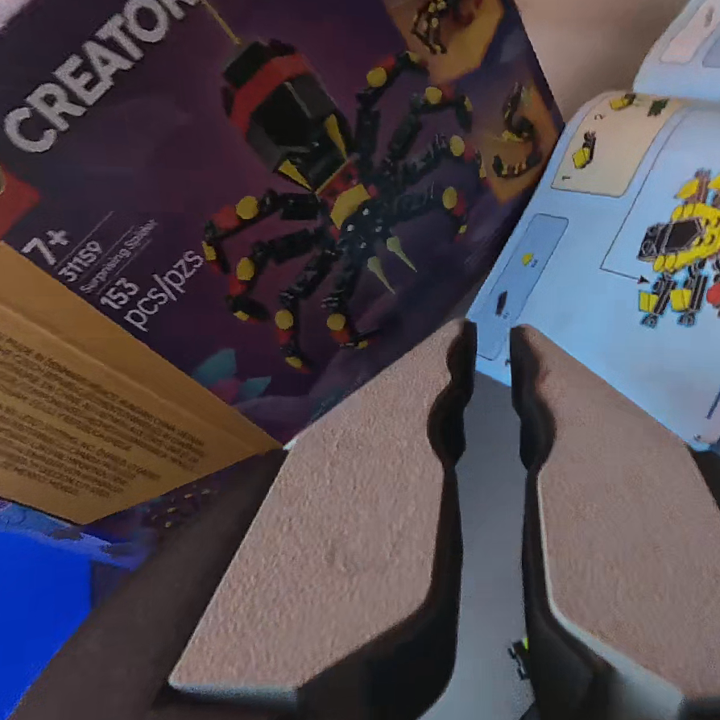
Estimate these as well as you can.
For this image, determine the depth of pixel (554, 183). I need it in m.
Answer: 0.222
Is the separation between the lego box at (225, 151) and the camera under 0.29 metres?
Answer: Yes.
the camera and pixel (553, 201) more than 0.5 metres apart?
Answer: No.
Can you tell me whether pixel (503, 687) or pixel (300, 317) is closer to the camera?
Answer: pixel (503, 687)
Where along the depth axis is pixel (268, 152), counting from the camera (m)?
Answer: 0.179
whats closer to the camera pixel (175, 674) or pixel (526, 170)
Answer: pixel (175, 674)
